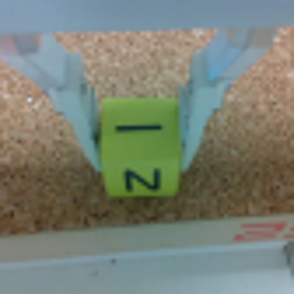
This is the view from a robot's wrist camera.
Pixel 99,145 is 3 centimeters above the table.
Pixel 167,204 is 0 centimeters above the table.
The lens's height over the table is 17 centimeters.
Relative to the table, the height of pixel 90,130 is 4 centimeters.
